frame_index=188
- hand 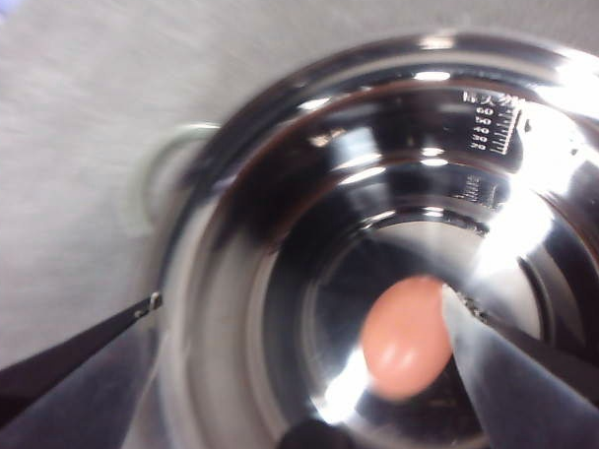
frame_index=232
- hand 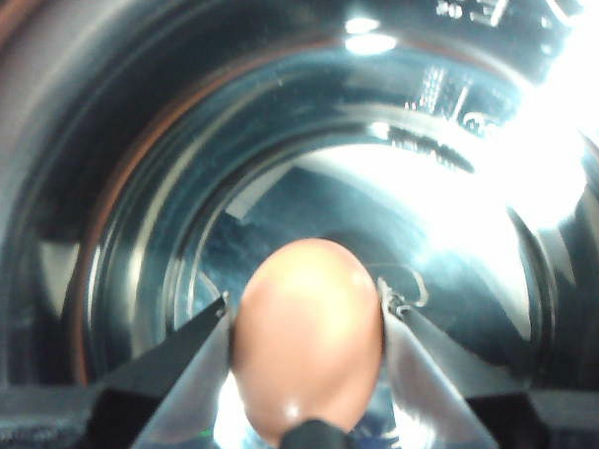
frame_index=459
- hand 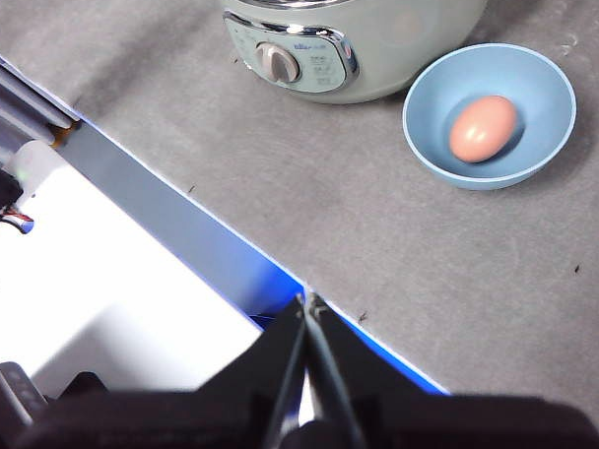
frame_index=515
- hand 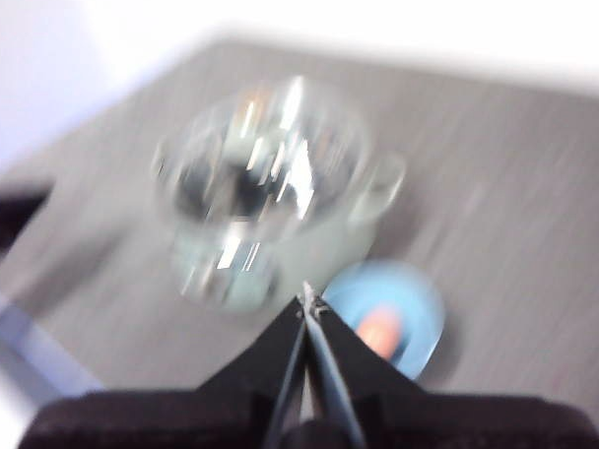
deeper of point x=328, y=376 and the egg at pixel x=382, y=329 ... The egg at pixel x=382, y=329.
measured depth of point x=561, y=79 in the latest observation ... 749 millimetres.
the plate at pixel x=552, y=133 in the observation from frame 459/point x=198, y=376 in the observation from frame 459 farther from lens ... Point x=198, y=376 in the observation from frame 459.
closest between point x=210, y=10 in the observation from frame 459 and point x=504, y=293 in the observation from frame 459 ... Point x=504, y=293 in the observation from frame 459.
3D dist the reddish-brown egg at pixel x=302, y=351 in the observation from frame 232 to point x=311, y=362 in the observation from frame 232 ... 3 millimetres.
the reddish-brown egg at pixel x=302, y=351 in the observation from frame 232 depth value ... 108 millimetres.
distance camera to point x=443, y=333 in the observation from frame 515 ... 463 millimetres.
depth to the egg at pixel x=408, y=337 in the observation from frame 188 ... 201 millimetres.
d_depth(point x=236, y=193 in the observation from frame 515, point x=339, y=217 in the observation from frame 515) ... 134 millimetres.
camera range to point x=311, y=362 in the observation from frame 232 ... 107 millimetres.
